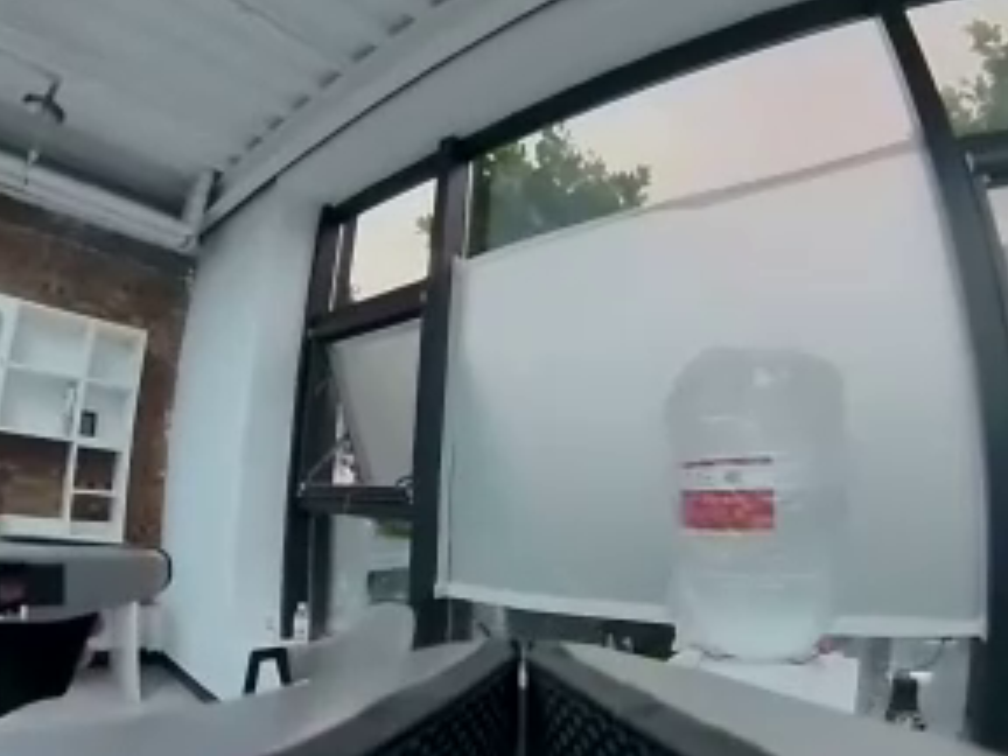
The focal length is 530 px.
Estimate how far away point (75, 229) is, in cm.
239.9
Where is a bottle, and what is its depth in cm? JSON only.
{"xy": [754, 418], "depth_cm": 69.1}
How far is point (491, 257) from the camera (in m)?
1.960
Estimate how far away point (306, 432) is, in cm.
241.5
